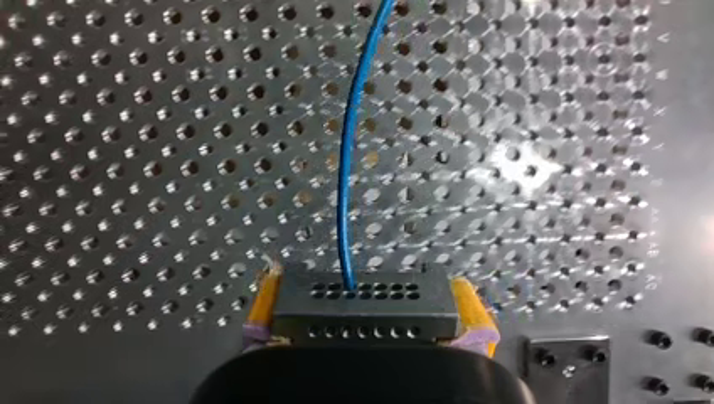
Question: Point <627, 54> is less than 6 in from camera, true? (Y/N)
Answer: N

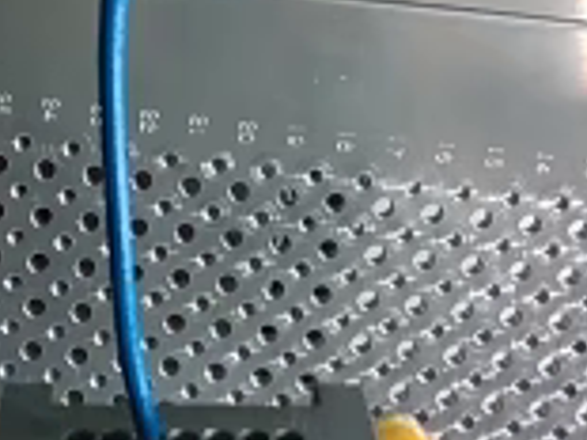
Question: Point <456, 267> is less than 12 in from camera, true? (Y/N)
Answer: N

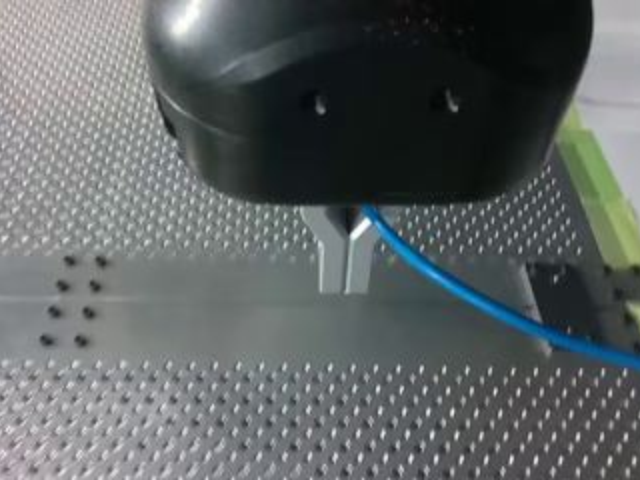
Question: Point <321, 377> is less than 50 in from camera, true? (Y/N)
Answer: Y

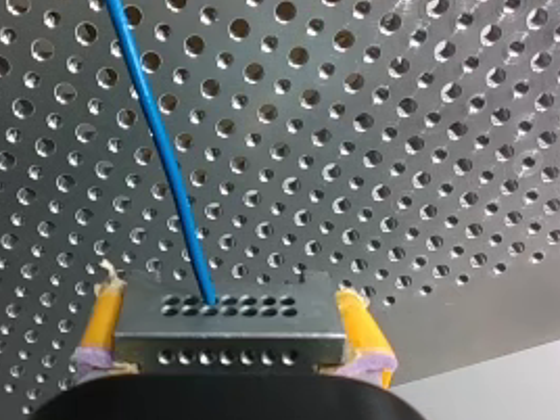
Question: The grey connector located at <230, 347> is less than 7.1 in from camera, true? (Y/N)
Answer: Y

